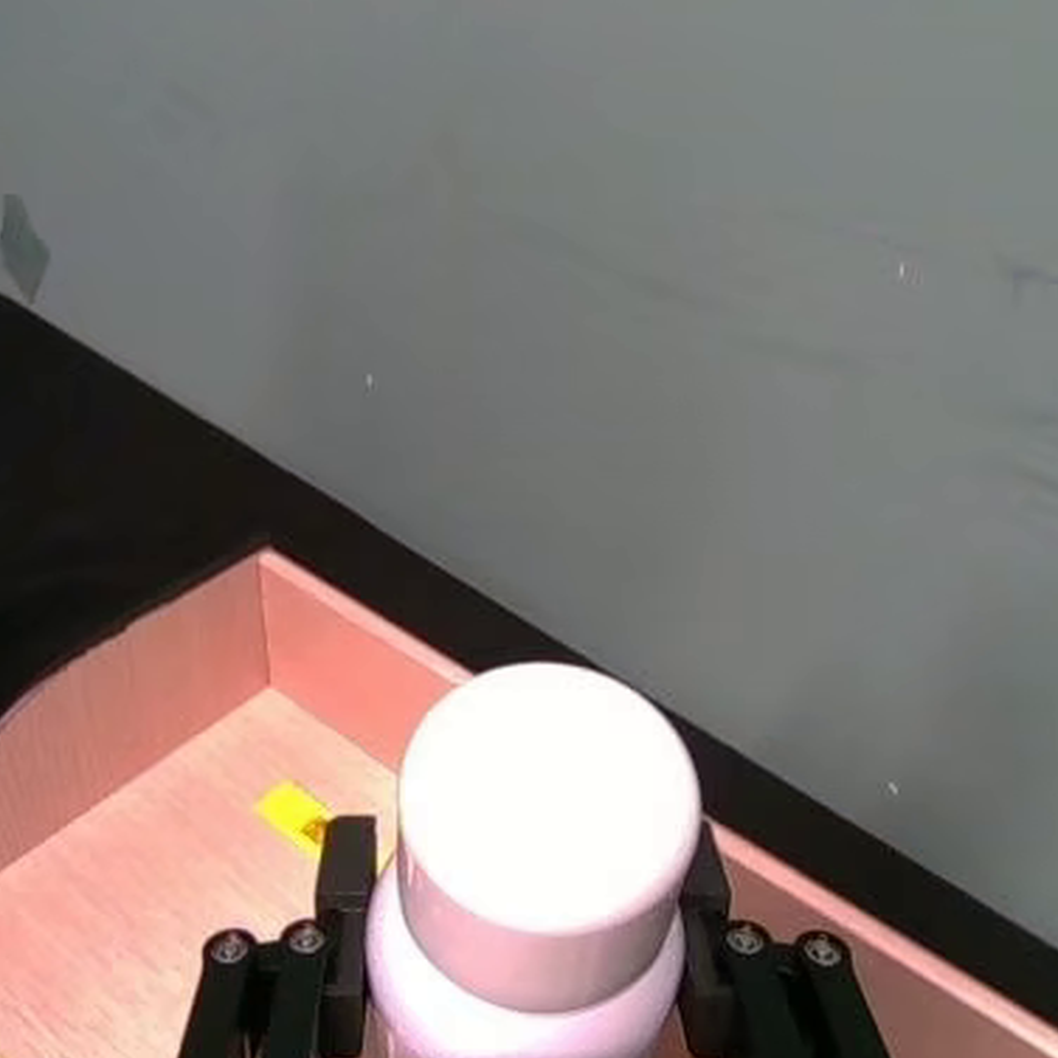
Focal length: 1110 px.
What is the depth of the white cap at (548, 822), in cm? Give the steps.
True size: about 3.9 cm
Edges: (548, 665), (548, 1008)
Apparent size = 1008 - 665 = 343 px
Distance = focal length * true size / apparent size = 1110 * 3.9 / 343 = 12.6 cm
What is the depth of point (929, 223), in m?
0.323
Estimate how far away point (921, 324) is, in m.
0.337
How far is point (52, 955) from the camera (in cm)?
28.1
